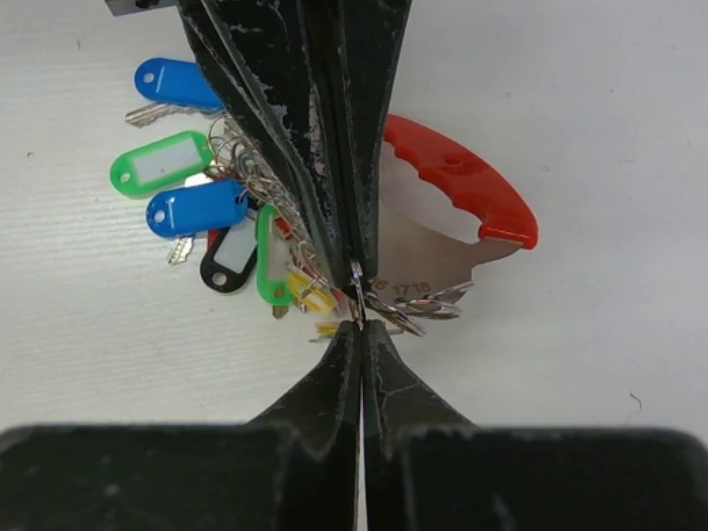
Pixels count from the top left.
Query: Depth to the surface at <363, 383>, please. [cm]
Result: 10.0
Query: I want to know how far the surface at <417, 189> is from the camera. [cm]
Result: 26.0
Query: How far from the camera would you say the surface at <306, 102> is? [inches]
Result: 4.3
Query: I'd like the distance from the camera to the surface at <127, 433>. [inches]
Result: 1.4
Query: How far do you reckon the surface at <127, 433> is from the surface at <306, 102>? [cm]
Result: 8.7
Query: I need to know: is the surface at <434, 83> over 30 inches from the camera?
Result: No.
